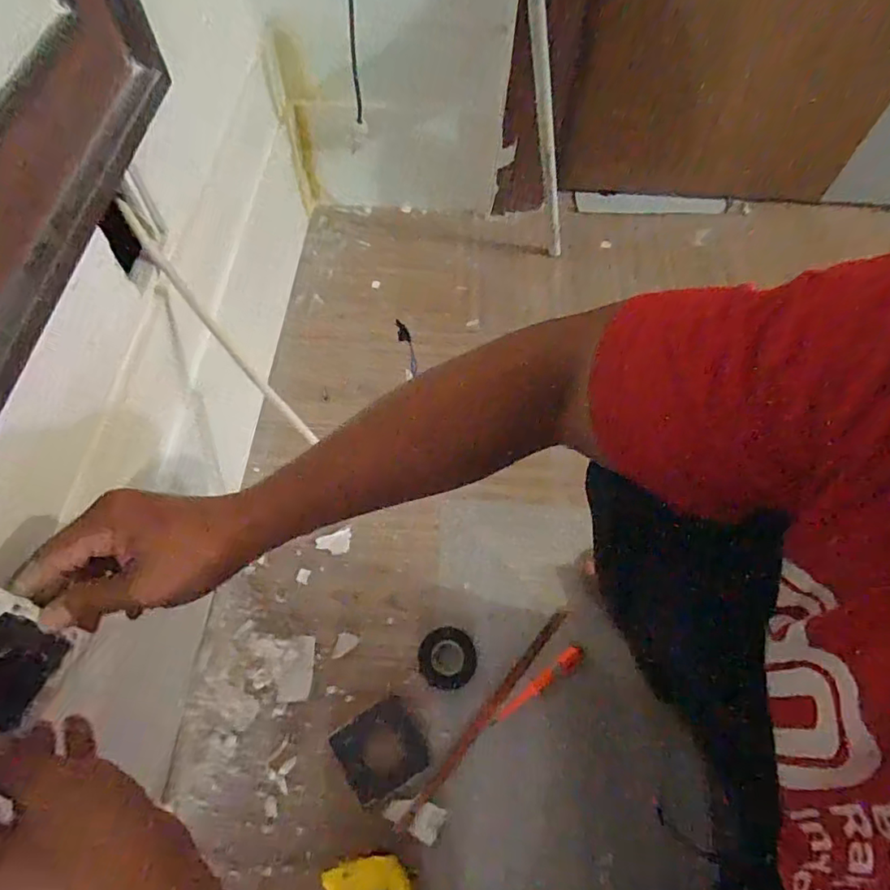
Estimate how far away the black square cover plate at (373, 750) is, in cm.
62.3
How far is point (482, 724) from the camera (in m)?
0.637
